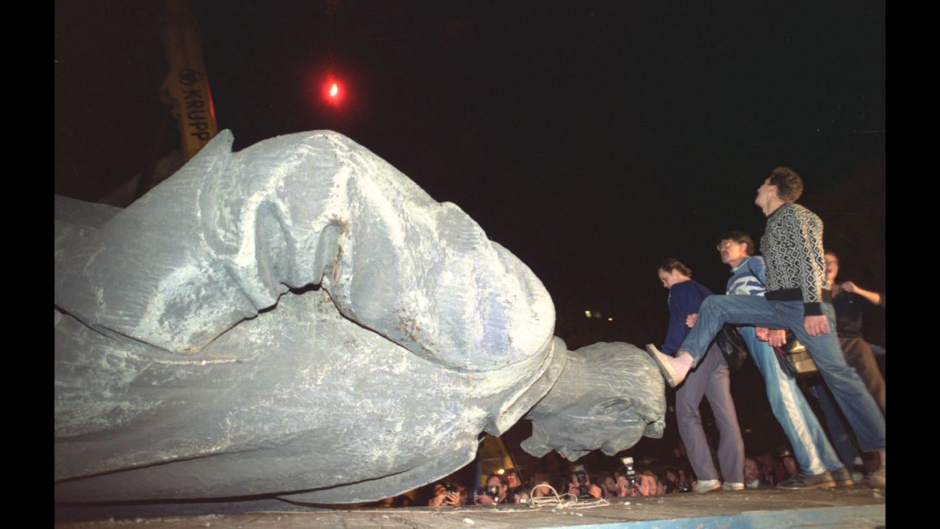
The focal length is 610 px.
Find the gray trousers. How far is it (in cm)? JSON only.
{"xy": [724, 419], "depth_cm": 385.2}
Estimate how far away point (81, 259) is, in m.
1.83
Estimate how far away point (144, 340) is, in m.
1.84
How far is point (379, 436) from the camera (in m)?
2.17
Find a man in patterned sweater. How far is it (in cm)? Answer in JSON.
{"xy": [788, 311], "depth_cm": 345.3}
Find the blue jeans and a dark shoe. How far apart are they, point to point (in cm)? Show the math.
Blue jeans: at (817, 349), depth ≈ 341.9 cm
Dark shoe: at (807, 481), depth ≈ 368.2 cm
Offset across the image ≈ 83.9 cm
Depth offset = 368.2 − 341.9 = 26.3 cm
Straight-line distance = √(offset across the image² + depth offset²) = √(83.9² + 26.3²) = 87.9 cm
